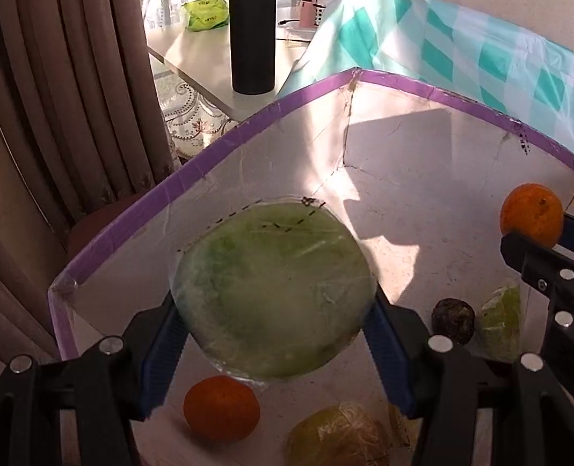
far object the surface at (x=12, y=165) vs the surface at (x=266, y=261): the surface at (x=12, y=165)
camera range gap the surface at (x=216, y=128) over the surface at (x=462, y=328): 98.0 centimeters
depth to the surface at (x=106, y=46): 49.9 centimeters
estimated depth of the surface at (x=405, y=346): 7.9 centimeters
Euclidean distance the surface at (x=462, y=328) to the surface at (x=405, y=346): 17.2 centimeters
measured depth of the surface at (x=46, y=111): 51.8 centimeters
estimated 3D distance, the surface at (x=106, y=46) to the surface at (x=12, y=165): 32.6 centimeters
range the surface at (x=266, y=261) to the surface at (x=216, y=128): 119.3 centimeters
